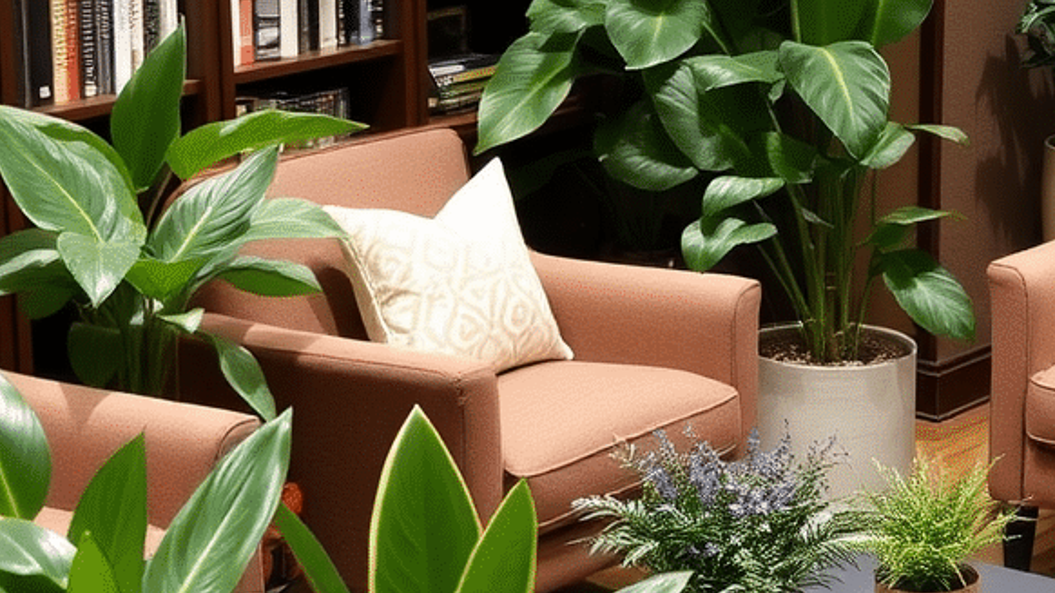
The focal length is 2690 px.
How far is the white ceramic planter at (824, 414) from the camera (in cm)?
489.5
